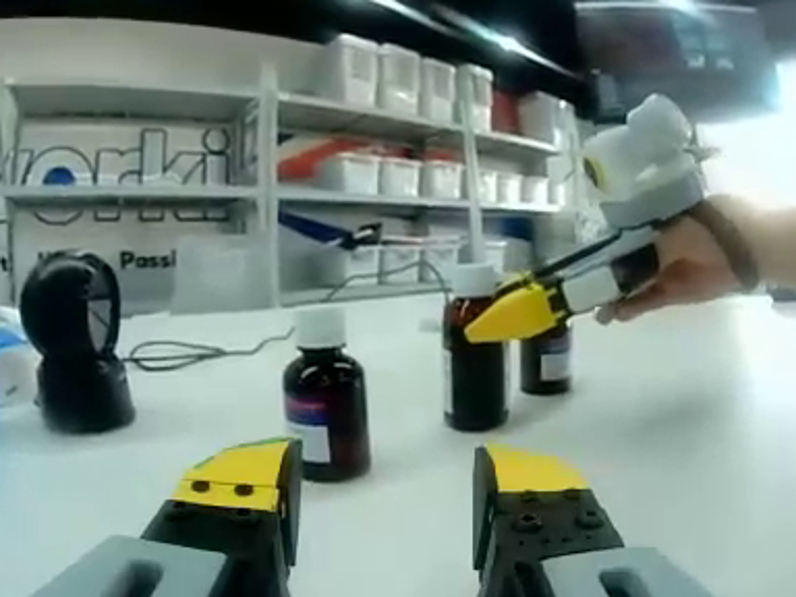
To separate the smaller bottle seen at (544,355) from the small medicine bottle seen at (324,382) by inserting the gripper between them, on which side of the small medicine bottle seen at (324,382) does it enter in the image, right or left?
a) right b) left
a
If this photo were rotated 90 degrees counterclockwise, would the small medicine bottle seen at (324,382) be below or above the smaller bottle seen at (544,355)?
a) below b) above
a
